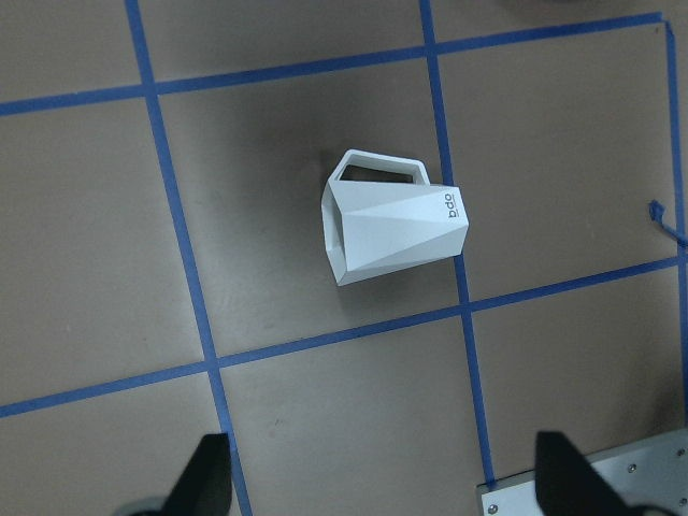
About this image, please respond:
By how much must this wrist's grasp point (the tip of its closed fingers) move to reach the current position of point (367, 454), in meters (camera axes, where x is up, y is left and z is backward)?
(-0.135, -0.006, -0.327)

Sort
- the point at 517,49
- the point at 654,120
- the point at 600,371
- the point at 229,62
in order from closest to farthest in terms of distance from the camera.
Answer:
the point at 229,62
the point at 517,49
the point at 654,120
the point at 600,371

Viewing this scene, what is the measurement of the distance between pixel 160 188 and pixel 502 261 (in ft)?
1.045

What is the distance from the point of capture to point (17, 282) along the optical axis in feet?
1.335

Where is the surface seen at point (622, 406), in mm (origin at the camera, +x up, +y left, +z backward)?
(-160, -294, -532)

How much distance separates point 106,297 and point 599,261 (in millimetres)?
464

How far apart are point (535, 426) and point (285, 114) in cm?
39.8

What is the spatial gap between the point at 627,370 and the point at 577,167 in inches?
8.83

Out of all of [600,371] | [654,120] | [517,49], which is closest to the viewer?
[517,49]

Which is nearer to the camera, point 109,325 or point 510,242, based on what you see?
point 109,325

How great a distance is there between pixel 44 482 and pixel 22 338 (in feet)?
0.436

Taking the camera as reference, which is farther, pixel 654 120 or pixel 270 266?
pixel 654 120

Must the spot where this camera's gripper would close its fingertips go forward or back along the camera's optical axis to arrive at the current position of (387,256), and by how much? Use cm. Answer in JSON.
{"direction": "forward", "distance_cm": 22.4}

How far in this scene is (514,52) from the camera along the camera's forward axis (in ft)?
1.477

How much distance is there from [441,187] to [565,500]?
0.303m

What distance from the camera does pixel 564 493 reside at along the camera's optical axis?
126 millimetres

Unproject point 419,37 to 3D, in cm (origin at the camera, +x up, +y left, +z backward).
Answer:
(19.2, -6.2, -43.3)

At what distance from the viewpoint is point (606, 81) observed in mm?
471

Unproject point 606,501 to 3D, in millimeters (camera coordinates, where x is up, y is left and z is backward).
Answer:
(-54, -57, -110)

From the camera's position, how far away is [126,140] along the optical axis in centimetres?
40.4

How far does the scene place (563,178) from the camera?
0.479 metres

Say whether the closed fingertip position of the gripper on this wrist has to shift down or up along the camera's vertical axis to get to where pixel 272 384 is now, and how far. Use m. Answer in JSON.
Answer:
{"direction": "down", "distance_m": 0.059}

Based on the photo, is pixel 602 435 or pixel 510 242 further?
pixel 602 435

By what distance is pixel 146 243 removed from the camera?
0.420 metres

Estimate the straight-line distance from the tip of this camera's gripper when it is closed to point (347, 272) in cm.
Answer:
22.7

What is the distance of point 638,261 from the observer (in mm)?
507

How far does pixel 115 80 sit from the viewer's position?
0.396 metres
